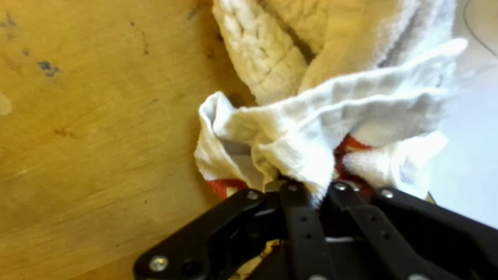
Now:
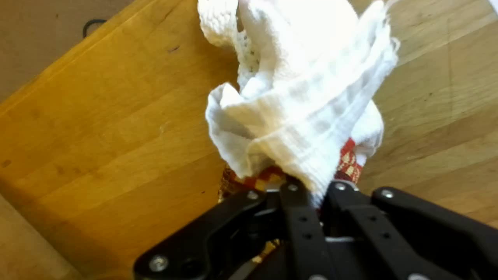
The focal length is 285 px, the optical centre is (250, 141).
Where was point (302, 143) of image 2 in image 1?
moved
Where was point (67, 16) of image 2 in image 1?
out of view
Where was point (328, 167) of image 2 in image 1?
moved
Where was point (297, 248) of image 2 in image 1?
on the gripper
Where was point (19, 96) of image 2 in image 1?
out of view
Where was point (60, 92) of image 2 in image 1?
out of view
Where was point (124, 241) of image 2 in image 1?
out of view
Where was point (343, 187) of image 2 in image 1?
on the gripper
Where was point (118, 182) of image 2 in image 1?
out of view
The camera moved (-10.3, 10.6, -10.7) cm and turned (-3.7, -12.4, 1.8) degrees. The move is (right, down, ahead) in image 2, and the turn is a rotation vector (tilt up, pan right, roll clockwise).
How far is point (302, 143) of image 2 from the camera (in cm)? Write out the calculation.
Match in image 1: it moved, so can't triangulate
Depth ≈ 13.0 cm
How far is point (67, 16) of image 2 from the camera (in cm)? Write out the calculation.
Match in image 1: out of view, so can't triangulate
Depth ≈ 107.2 cm
